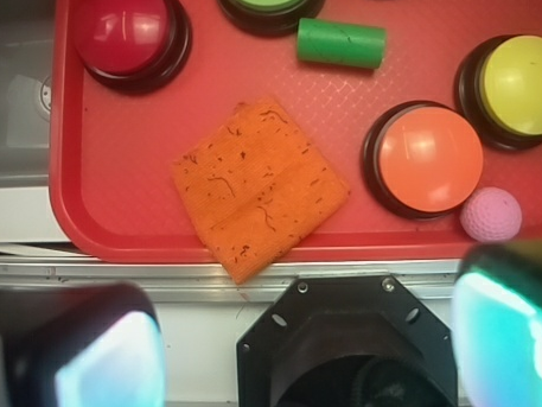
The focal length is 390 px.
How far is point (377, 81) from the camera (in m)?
0.30
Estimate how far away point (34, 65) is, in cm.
29.4
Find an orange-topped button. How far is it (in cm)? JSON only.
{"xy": [428, 158], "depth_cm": 27.0}
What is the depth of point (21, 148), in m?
0.29
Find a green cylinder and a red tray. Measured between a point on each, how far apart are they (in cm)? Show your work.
Green cylinder: pixel (339, 42), depth ≈ 27.7 cm
Red tray: pixel (426, 77), depth ≈ 30.1 cm
Gap in the image plane ≈ 7.2 cm
Depth gap = 30.1 - 27.7 = 2.4 cm
Straight-line distance = sqrt(gap in the image plane^2 + depth gap^2) = sqrt(7.2^2 + 2.4^2) = 7.6 cm
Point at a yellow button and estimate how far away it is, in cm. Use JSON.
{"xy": [529, 88], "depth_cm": 26.6}
